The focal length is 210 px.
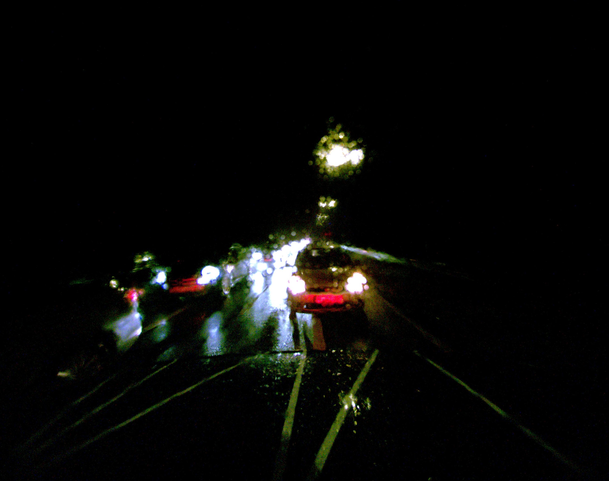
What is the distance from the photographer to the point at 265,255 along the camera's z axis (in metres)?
13.7

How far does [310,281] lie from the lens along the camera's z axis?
4333mm

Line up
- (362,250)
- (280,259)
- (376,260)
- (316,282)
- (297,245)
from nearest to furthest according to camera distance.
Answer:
1. (316,282)
2. (376,260)
3. (280,259)
4. (362,250)
5. (297,245)

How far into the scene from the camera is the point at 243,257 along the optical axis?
881 cm

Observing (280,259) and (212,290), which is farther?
(280,259)

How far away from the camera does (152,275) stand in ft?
17.9

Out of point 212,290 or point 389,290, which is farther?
point 389,290

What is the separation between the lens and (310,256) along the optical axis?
5.67 meters

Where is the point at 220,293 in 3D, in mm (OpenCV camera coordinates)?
(-2415, 1417, 6032)

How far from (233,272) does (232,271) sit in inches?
10.0

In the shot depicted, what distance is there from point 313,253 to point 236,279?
329 centimetres

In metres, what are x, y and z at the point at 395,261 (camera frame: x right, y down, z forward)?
(3.64, 0.74, 8.63)

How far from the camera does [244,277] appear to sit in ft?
26.6

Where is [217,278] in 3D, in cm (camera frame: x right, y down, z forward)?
(-247, 101, 601)

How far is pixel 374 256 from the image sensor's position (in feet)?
39.3

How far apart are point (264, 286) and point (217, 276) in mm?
2425

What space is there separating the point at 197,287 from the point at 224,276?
2.64 feet

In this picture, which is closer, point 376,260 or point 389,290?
point 389,290

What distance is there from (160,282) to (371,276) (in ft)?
24.4

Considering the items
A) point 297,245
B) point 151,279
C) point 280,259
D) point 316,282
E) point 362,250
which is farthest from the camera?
point 297,245

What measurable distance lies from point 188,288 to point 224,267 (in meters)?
1.30

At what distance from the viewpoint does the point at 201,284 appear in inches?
225

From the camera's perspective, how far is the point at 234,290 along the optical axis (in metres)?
7.64
